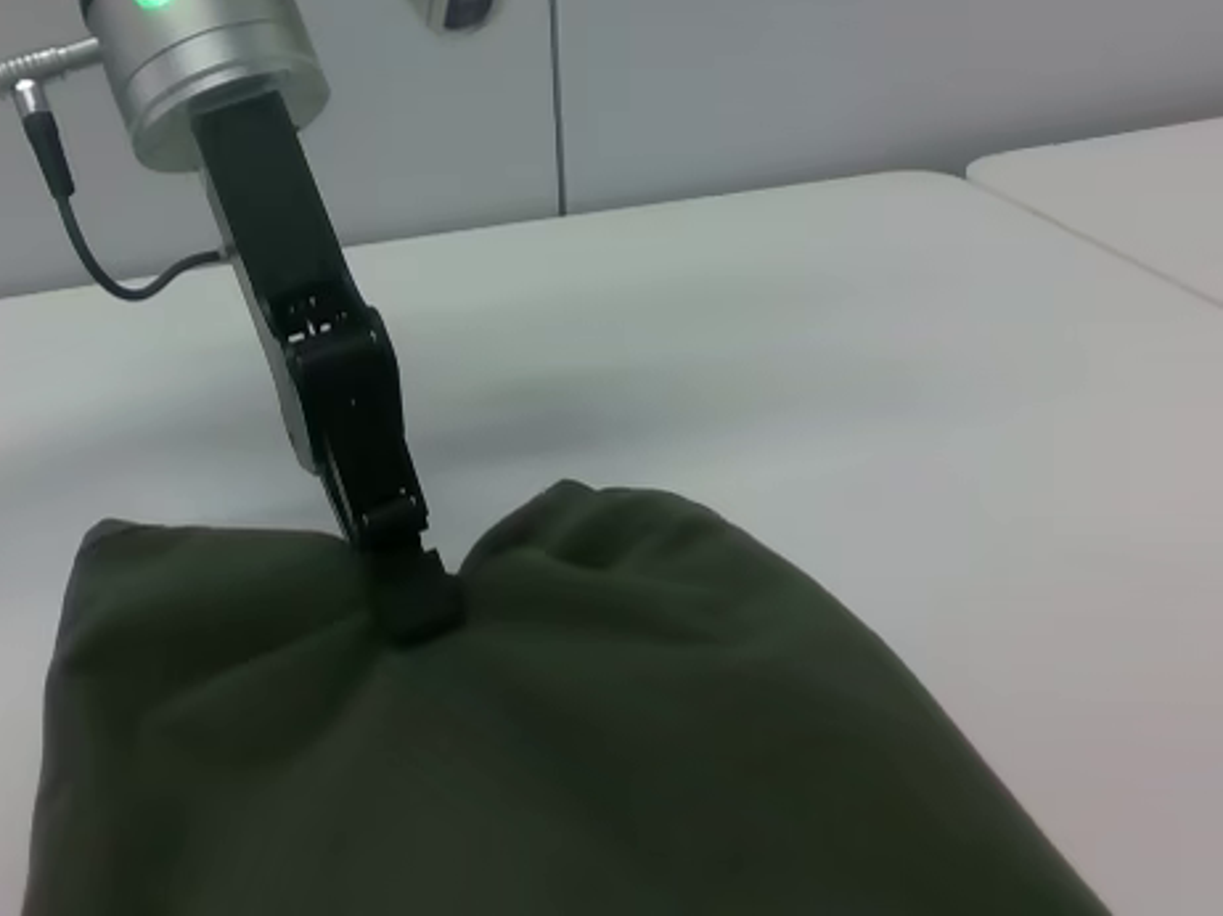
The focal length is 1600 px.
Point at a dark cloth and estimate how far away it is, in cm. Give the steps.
Location: (655, 729)
Opposite edges: (46, 700), (933, 700)
Apparent size = 933 − 46 = 887 px
Physical size ≈ 22.1 cm
Depth = focal length × physical size / apparent size = 1600 × 22.1 / 887 = 39.9 cm
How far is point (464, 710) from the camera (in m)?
0.404
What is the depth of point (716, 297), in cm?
69.0
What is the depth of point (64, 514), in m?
0.550
